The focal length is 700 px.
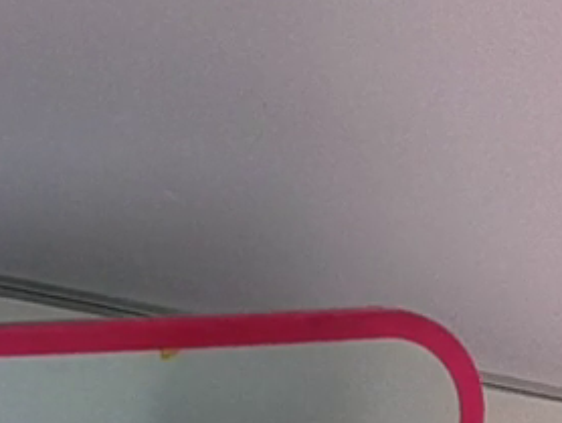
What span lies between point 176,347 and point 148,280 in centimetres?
42.7

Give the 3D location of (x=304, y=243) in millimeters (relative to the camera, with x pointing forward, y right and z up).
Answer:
(511, 17, -23)

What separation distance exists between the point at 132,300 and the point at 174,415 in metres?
0.445

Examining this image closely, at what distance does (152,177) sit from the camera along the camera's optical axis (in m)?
0.502

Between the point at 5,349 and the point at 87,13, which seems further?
the point at 87,13

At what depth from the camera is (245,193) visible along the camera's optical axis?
1.632 ft

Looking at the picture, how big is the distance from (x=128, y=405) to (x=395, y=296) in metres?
0.411

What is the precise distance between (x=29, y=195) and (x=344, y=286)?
25.5 cm

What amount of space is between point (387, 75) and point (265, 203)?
0.128 meters

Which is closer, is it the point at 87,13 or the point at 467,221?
the point at 87,13

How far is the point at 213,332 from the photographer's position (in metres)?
0.134

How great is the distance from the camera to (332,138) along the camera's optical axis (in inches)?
18.37

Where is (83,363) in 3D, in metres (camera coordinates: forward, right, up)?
(0.125, -0.037, -0.028)

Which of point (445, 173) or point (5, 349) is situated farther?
point (445, 173)

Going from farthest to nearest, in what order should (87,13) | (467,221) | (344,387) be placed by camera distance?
1. (467,221)
2. (87,13)
3. (344,387)

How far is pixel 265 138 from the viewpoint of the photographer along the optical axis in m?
0.473

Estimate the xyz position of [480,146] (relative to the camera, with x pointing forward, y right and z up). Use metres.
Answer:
(0.452, 0.132, 0.044)

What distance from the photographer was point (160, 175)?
1.639 feet

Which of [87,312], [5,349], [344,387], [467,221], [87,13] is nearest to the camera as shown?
[5,349]

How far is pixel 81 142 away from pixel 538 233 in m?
0.334

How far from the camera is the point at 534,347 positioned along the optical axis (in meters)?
0.523

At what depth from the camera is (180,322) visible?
13.4 cm

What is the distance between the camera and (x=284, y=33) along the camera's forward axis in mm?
435
